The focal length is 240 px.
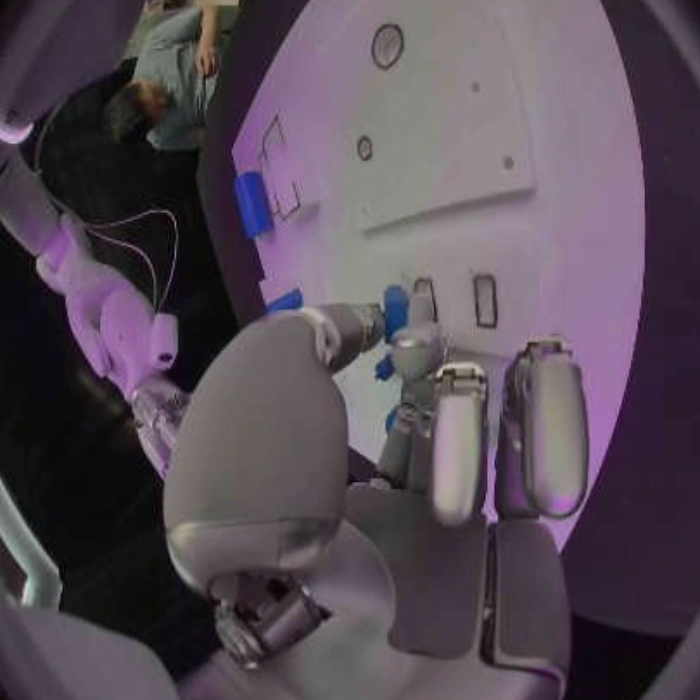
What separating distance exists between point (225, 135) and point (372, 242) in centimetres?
34.8

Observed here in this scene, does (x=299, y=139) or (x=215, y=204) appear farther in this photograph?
(x=215, y=204)

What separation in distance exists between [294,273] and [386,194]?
0.16 meters

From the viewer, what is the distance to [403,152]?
10.9cm

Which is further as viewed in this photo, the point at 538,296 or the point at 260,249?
the point at 260,249

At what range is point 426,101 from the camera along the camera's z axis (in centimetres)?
8.8

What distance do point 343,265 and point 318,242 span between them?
3.5cm

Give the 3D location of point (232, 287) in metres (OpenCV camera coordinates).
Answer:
(-0.310, -0.131, 0.569)

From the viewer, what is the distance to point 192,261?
635mm

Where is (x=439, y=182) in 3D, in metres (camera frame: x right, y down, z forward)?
(0.045, -0.068, 0.102)

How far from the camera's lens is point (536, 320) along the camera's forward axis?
9.4cm

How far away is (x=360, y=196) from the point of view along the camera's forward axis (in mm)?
144

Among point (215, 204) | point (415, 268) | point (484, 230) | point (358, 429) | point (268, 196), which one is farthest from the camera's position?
point (215, 204)

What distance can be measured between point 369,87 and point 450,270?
0.331ft

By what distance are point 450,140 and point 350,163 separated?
2.81 inches

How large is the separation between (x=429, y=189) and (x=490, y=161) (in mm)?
34

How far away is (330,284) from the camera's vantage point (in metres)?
0.21

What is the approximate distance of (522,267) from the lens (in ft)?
0.30

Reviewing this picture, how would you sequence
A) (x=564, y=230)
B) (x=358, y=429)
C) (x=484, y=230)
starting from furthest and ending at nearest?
(x=358, y=429) → (x=484, y=230) → (x=564, y=230)

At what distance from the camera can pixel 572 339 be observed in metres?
0.08

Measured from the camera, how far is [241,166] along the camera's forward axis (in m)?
0.27

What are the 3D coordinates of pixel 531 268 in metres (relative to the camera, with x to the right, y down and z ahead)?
(0.086, -0.031, 0.088)

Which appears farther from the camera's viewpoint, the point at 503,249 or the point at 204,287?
the point at 204,287
